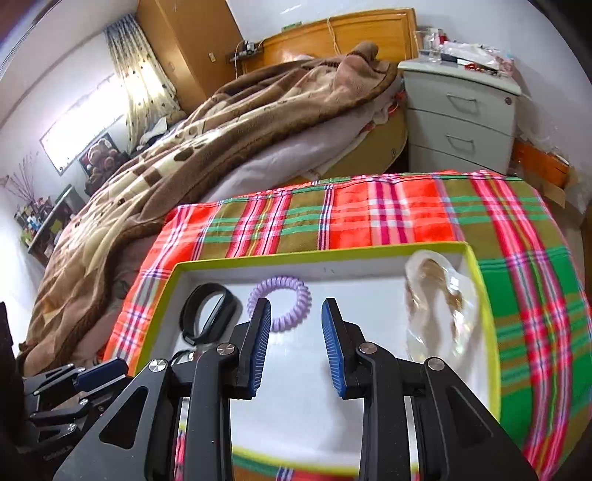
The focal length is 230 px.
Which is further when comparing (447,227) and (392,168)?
(392,168)

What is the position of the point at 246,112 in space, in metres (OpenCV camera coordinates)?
(-0.197, -0.559, 0.804)

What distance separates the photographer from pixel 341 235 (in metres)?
0.217

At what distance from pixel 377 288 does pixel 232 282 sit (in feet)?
0.448

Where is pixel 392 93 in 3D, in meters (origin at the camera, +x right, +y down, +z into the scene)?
(0.338, -0.533, 0.596)

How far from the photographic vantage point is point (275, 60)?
1.205m

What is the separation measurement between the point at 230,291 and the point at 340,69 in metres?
0.758

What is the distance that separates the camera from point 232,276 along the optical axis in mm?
217

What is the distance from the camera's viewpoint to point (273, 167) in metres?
0.460

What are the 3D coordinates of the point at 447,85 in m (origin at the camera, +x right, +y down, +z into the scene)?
(0.451, -0.481, 0.423)

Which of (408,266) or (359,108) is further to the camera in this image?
(359,108)

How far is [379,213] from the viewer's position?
21.7 cm

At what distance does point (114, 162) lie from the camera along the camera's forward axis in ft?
4.671

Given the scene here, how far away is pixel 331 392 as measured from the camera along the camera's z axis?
13.5 cm

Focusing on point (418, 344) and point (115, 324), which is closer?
point (418, 344)

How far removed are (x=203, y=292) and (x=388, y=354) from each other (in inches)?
7.66

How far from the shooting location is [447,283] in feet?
0.421

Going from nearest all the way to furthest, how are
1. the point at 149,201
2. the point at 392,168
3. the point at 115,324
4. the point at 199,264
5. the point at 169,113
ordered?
the point at 199,264 < the point at 115,324 < the point at 149,201 < the point at 392,168 < the point at 169,113

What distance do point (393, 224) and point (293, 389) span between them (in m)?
0.171

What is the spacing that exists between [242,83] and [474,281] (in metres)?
1.379

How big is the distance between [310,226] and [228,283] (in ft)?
0.336

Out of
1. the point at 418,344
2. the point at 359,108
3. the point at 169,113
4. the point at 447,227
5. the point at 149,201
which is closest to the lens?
the point at 418,344

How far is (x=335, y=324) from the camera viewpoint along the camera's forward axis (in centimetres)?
9.4
